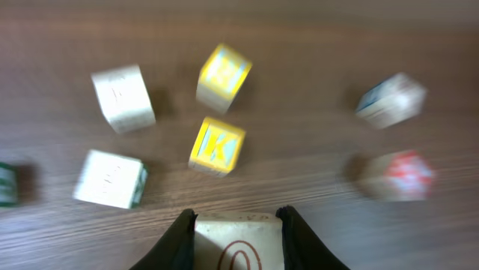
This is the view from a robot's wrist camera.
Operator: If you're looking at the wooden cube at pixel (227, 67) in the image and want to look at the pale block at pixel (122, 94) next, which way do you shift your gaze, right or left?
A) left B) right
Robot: A
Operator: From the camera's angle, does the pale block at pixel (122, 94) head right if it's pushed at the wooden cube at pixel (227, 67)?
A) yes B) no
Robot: A
